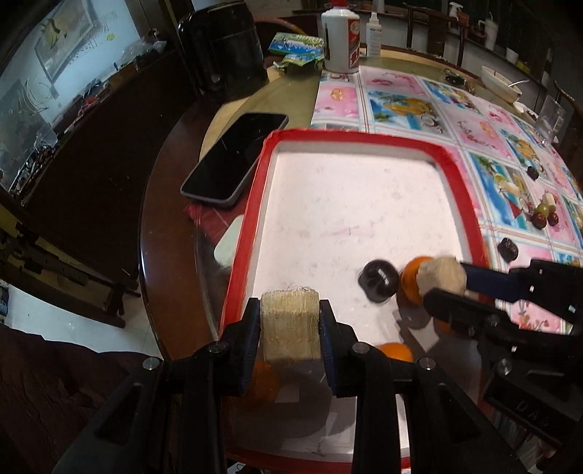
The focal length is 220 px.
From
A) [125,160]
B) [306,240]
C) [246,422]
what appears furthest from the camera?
[125,160]

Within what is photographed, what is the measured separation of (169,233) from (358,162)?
0.796 ft

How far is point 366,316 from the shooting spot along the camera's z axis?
6.12 inches

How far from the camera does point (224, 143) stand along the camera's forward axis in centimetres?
26.1

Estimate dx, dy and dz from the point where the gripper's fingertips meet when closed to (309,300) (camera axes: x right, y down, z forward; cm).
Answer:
(1.0, -0.8, -2.2)

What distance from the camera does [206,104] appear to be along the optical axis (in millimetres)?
432

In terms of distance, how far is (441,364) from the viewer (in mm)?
129

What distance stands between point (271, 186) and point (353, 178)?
0.276 ft

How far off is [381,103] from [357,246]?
27.4 centimetres

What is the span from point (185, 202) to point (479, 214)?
370 mm

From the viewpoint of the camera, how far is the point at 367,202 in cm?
19.9

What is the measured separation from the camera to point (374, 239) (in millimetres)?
182

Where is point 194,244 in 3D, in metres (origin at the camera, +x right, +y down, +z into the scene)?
(-0.100, -0.002, 0.223)

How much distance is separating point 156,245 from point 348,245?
0.235 m

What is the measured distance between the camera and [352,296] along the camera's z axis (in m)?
0.164

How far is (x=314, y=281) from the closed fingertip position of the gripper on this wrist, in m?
0.047

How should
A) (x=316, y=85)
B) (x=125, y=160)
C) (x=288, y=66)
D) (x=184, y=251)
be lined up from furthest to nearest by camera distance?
(x=125, y=160), (x=288, y=66), (x=316, y=85), (x=184, y=251)

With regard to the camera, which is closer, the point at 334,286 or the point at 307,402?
the point at 307,402

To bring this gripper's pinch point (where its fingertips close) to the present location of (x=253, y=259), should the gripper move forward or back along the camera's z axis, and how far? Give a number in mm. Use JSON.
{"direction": "forward", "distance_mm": 50}

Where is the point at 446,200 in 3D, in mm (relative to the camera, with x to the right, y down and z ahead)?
(168, -49, 193)

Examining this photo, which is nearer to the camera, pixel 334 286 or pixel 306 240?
pixel 334 286

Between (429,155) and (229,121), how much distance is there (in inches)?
11.63

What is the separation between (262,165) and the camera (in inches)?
7.96

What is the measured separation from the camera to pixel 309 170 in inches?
8.82

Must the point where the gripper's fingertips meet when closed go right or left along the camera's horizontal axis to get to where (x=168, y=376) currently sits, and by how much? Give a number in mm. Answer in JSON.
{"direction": "left", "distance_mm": 44}

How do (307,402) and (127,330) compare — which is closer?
(307,402)

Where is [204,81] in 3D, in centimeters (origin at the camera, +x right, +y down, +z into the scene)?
(-16.5, -32.1, 32.9)
